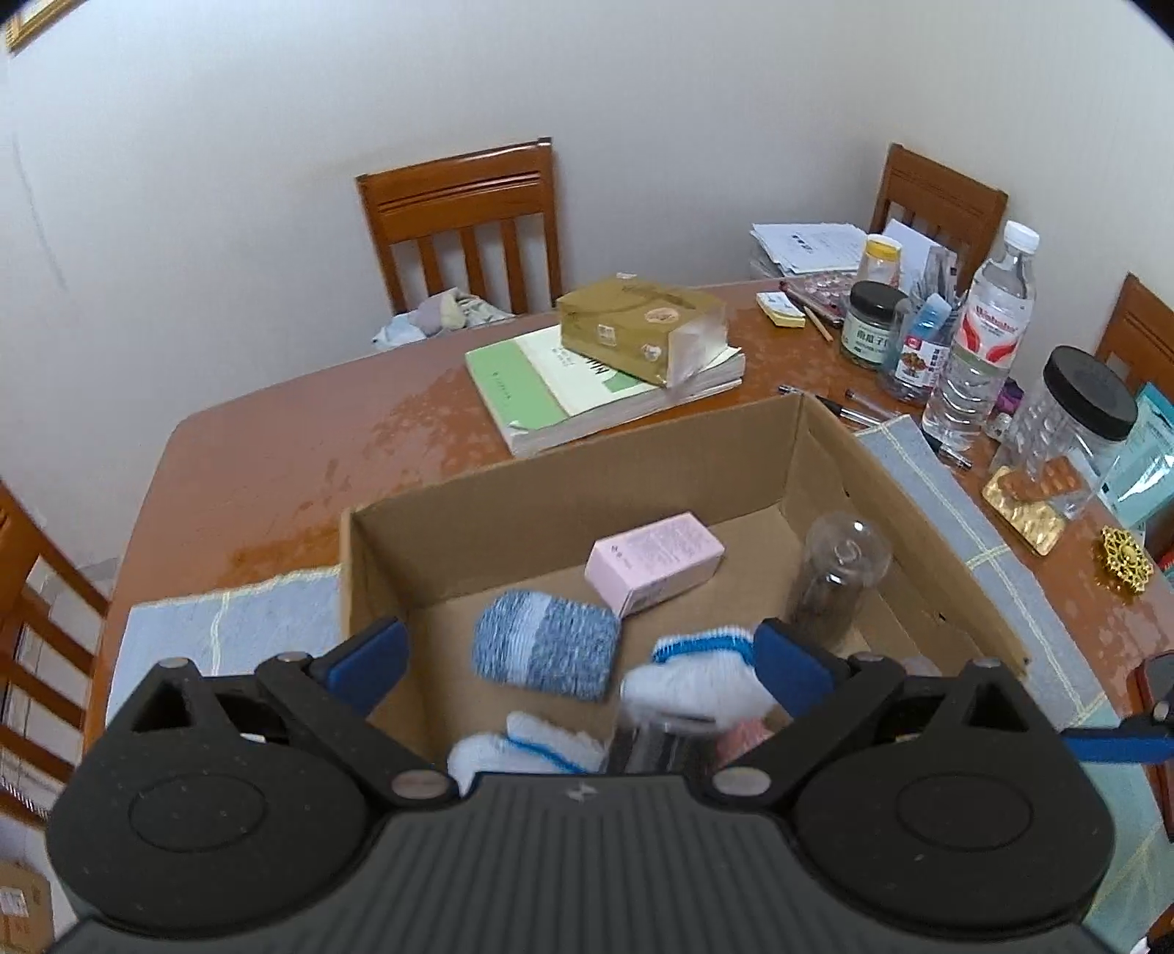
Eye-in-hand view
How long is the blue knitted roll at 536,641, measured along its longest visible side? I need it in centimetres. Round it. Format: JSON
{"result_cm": 8}
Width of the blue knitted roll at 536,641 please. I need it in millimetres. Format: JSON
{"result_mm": 53}
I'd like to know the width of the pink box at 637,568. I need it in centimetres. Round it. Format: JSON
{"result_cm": 5}
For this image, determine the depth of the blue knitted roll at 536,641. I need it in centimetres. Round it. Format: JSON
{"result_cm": 29}
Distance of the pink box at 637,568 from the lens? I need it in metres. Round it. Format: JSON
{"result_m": 0.31}
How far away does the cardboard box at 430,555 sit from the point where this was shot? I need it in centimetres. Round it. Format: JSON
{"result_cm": 32}
